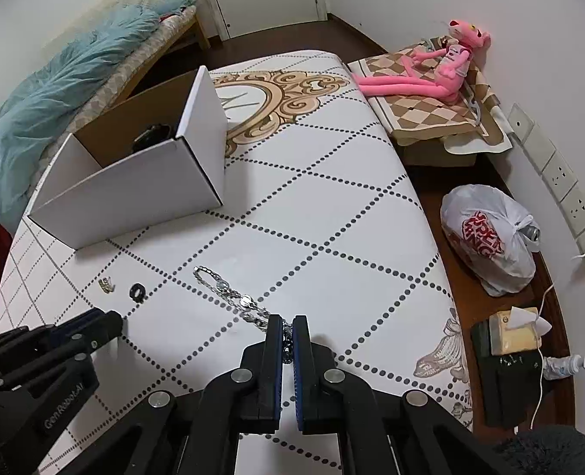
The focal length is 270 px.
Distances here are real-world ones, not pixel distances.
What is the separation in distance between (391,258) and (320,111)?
0.543 feet

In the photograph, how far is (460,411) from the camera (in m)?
0.101

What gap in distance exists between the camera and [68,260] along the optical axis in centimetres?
20.5

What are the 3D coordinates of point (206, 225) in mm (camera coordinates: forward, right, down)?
(190, -64, -9)

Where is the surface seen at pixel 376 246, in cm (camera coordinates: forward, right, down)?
(16.1, 5.2, 0.5)

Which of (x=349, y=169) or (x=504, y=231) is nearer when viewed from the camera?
(x=349, y=169)

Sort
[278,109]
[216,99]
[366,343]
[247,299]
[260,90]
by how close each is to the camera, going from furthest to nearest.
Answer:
[260,90] > [278,109] > [216,99] > [247,299] > [366,343]

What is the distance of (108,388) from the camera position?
0.135 metres

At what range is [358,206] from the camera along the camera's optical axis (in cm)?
17.8

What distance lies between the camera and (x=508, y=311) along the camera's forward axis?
1.383 feet

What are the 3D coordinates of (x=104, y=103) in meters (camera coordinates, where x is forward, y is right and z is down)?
(0.554, -0.534, -0.399)

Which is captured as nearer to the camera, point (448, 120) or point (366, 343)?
point (366, 343)

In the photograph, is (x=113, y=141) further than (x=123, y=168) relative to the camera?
Yes

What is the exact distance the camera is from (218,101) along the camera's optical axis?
0.747 feet

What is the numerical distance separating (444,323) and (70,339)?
22.0 cm

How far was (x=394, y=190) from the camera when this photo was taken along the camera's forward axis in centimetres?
17.8

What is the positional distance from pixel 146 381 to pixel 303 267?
12.9 cm

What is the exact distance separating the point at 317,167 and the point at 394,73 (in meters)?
0.718

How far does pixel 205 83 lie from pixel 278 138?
0.083 meters

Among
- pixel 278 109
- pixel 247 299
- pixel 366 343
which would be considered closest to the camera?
pixel 366 343

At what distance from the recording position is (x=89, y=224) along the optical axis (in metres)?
0.182

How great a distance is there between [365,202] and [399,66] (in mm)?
783

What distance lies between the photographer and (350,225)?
17.1 cm
